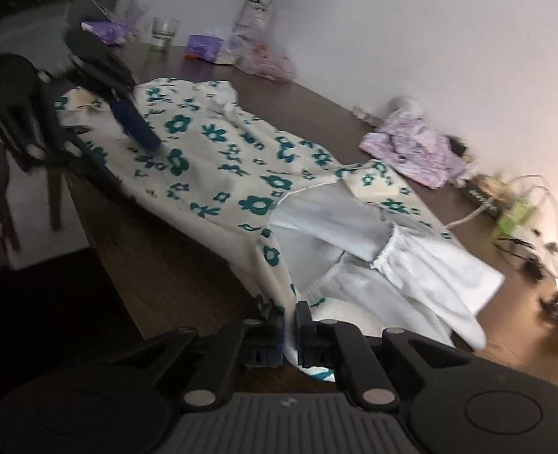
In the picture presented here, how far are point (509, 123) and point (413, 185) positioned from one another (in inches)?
15.49

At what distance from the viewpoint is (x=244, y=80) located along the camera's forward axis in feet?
2.395

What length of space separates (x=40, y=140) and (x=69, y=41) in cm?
9.6

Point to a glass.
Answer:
[163, 32]

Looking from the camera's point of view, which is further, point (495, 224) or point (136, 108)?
point (495, 224)

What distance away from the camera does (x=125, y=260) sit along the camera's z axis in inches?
6.98

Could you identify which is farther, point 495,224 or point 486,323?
point 495,224

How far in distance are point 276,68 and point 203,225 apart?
2.705 feet

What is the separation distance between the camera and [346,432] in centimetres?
4.6

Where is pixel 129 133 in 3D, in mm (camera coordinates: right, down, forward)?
(-125, -78, 225)

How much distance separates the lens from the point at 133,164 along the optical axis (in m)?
0.250

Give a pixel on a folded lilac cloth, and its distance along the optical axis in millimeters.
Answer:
(413, 148), 564 millimeters

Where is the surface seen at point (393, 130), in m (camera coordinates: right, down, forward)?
(0.235, -0.202, 0.583)

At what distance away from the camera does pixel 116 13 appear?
1.969 meters

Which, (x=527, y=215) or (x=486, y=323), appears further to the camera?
(x=527, y=215)

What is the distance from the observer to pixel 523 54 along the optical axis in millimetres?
485

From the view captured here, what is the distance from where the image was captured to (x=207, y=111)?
0.378 meters

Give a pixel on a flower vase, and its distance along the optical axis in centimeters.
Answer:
[253, 17], 92.9 centimeters

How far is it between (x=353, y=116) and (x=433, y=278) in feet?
2.286

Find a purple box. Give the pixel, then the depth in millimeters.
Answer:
(204, 46), 795 millimeters

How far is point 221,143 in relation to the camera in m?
0.325
